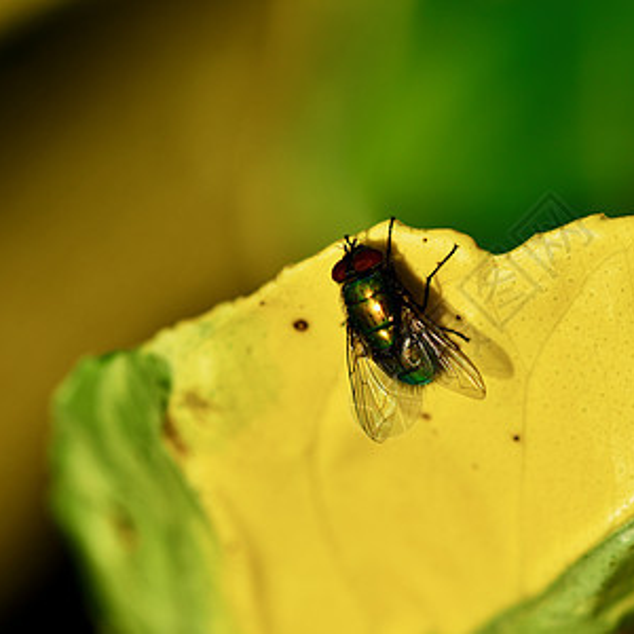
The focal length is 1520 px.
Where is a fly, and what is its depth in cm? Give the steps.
Position in the image: (394, 343)
Opposite edges: (353, 239), (417, 417)
Apparent size = √((417 − 353)² + (417 − 239)²) = 189 px
Physical size ≈ 1.0 cm
Depth = focal length × physical size / apparent size = 1520 × 1.0 / 189 = 8.0 cm
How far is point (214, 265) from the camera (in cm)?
8.5
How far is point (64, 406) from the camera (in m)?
0.064
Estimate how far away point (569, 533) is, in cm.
6.6
